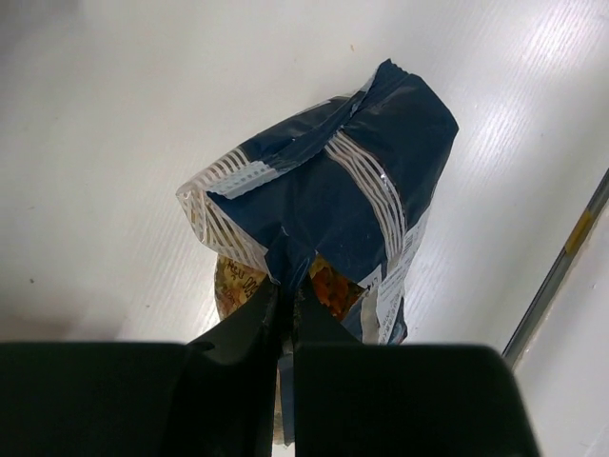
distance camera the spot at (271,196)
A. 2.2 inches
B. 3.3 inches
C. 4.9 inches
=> C
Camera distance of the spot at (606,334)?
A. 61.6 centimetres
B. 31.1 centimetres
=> B
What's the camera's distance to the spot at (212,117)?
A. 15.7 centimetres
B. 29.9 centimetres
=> B
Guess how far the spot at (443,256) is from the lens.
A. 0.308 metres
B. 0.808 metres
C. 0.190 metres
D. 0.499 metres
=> A
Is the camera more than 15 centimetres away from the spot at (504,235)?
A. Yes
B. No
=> A
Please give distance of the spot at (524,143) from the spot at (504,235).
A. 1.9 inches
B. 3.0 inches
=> B
